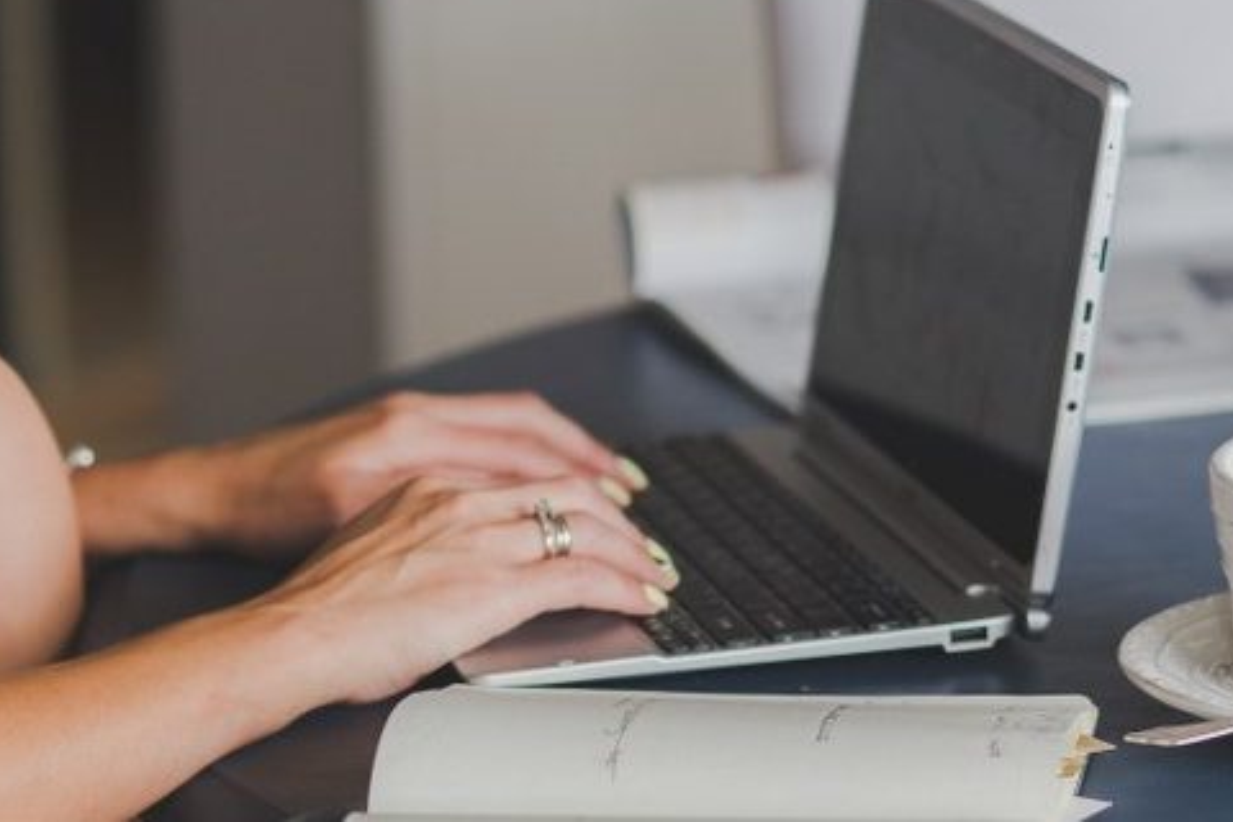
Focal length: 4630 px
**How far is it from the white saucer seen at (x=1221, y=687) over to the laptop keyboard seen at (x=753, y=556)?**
About 0.21 meters apart.

